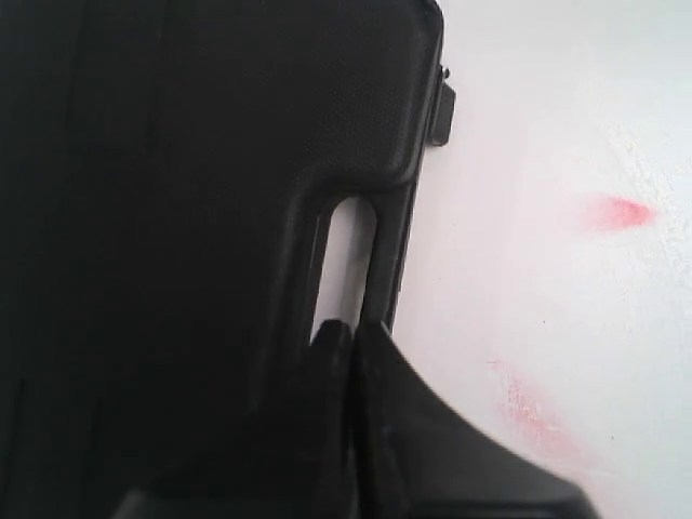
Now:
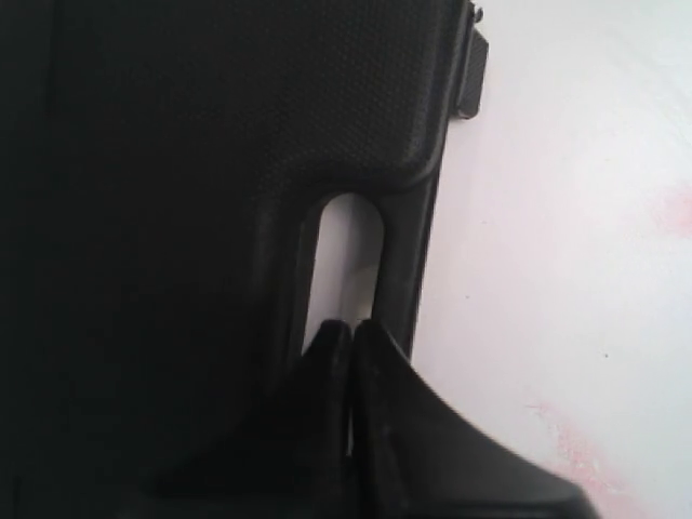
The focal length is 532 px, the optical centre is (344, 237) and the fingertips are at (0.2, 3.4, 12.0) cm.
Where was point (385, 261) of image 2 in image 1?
[375, 248]
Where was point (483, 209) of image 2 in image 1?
[453, 213]
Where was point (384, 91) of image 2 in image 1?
[377, 115]
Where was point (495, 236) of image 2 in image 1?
[461, 233]
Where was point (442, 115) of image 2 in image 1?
[419, 134]
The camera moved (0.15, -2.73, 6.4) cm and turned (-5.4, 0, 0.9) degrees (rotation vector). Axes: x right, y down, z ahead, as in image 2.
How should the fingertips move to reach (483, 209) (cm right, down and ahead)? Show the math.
Match in image 1: (453, 213)
Lens distortion: small
Without the rotation = (453, 213) rotated by (5.4, 0, -0.9) degrees = (453, 161)
Disparity in y = 161 - 209 = -48 px
Pixels from centre = 161 - 237 = -76 px
Depth = (focal length · move down - pixels from centre · move ahead) / disparity = (532 · (-2.73) - (-76) · 6.4) / (-48) = (-1452.36 - (-486.4)) / (-48) = -965.96 / (-48) = 20.1 cm
Right of the camera = (x - centre x) · depth / focal length = (483 - 344) · 20.1 / 532 = 5.3 cm
Down from the camera = (y - centre y) · depth / focal length = (209 - 237) · 20.1 / 532 = -1.1 cm
Offset = (right, down, depth) - fingertips = (5.3, -1.1, 20.1) - (0.2, 3.4, 12.0) = (5.1, -4.5, 8.1) cm
Is that point where the fingertips would close? no
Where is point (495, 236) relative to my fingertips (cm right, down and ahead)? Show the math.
Match in image 1: (461, 233)
Lens distortion: small
Without the rotation = (461, 233) rotated by (5.4, 0, -0.9) degrees = (461, 181)
Disparity in y = 181 - 236 = -55 px
Pixels from centre = 181 - 237 = -56 px
Depth = (focal length · move down - pixels from centre · move ahead) / disparity = (532 · (-2.73) - (-56) · 6.4) / (-55) = (-1452.36 - (-358.4)) / (-55) = -1093.96 / (-55) = 19.9 cm
Right of the camera = (x - centre x) · depth / focal length = (495 - 344) · 19.9 / 532 = 5.6 cm
Down from the camera = (y - centre y) · depth / focal length = (236 - 237) · 19.9 / 532 = 0.0 cm
Offset = (right, down, depth) - fingertips = (5.6, 0.0, 19.9) - (0.2, 3.4, 12.0) = (5.4, -3.4, 7.9) cm
Is that point where the fingertips would close? no
